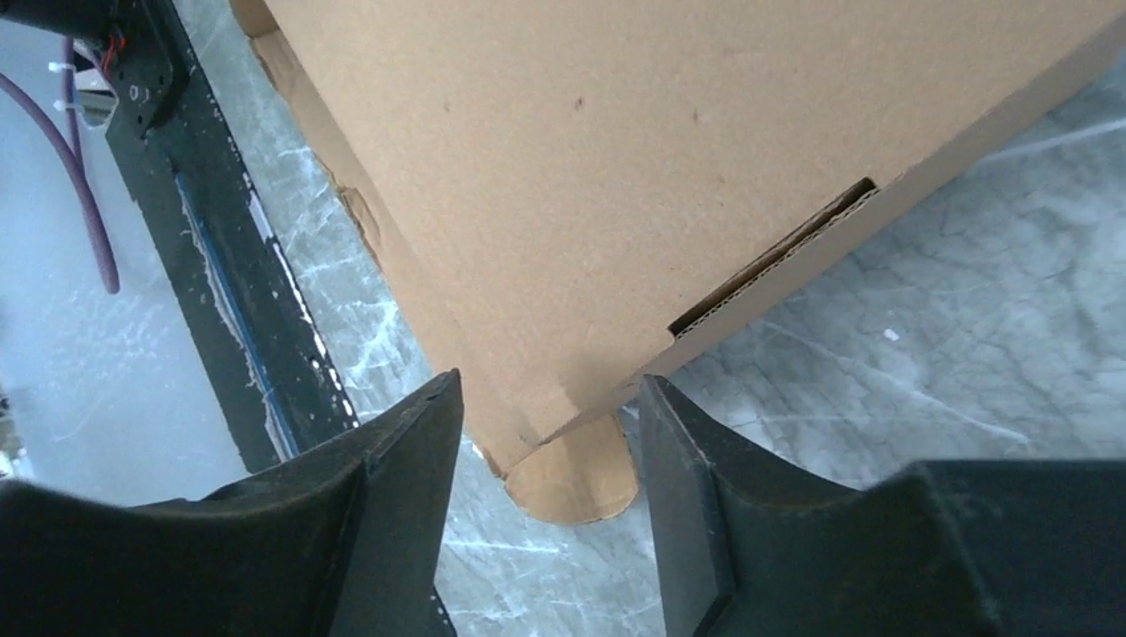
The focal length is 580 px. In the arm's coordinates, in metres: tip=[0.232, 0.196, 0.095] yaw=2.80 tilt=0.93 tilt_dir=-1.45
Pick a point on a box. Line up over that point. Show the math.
Box: pixel (611, 165)
Where the gripper would land: (593, 375)
Error right in the image ≈ 0.007 m
Error up in the image ≈ 0.060 m
Image right, in the arm's axes = (cos(yaw), sin(yaw)) = (cos(2.80), sin(2.80)) = (-0.942, 0.335)
Image up, in the arm's axes = (-sin(yaw), cos(yaw)) = (-0.335, -0.942)
Move = error right × image right + error up × image up = 0.007 × (-0.942, 0.335) + 0.060 × (-0.335, -0.942) = (-0.027, -0.054) m
Target = tip + move = (0.232, 0.196) + (-0.027, -0.054) = (0.205, 0.142) m
Distance to move = √((-0.027)² + (-0.054)²) = 0.060 m
Lined up before moving (within 0.02 m)? 0.060 ≥ 0.02, so no
